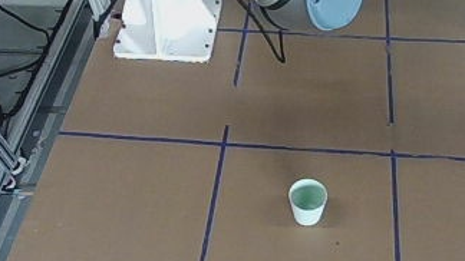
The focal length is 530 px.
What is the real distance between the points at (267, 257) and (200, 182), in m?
0.243
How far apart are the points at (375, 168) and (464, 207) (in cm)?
21.2
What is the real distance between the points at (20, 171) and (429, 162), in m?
1.744
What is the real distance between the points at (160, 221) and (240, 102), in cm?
37.6
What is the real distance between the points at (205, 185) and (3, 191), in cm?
131.2
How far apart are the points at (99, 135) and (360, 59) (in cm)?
69.6
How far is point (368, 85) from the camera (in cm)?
136.4
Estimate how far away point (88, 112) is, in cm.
130.9
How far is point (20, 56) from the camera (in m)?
2.447
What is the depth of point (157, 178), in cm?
119.9
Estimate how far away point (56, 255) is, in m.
1.091
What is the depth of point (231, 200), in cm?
117.1
